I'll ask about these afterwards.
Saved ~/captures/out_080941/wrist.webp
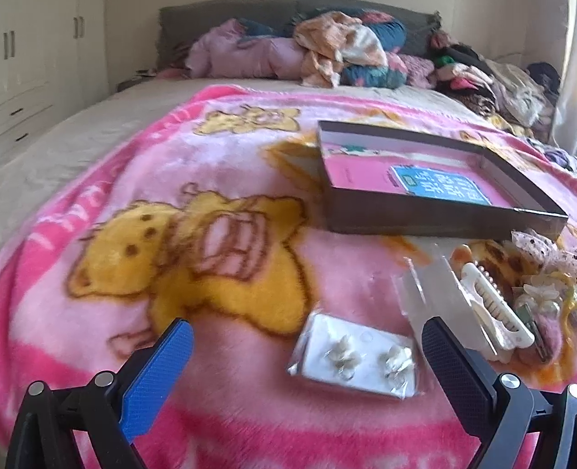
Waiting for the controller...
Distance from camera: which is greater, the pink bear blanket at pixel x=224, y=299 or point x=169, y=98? point x=169, y=98
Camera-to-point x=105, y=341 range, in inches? about 6 in
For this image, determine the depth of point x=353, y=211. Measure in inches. about 9 in
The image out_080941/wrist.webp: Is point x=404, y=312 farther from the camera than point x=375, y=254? no
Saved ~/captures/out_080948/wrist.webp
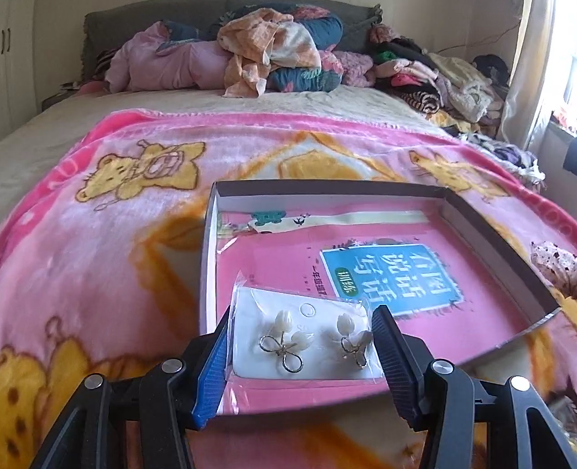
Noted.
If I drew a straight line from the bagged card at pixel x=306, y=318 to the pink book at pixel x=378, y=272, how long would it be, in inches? about 6 in
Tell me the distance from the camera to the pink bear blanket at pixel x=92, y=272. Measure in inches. about 8 in
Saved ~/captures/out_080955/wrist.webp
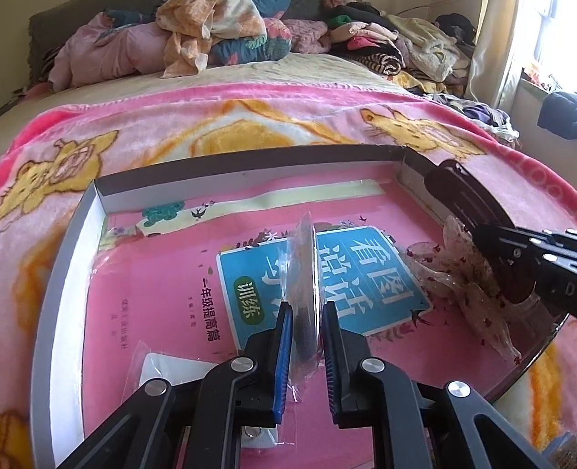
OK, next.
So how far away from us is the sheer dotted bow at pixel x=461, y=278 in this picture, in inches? about 6 in
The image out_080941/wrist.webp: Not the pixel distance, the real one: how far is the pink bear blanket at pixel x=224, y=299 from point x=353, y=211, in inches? about 5 in
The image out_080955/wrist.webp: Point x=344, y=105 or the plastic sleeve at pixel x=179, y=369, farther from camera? point x=344, y=105
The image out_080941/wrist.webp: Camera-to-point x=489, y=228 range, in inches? about 9 in
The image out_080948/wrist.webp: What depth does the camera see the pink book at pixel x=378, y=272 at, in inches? about 9 in
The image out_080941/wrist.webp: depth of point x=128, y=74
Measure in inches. about 80 in
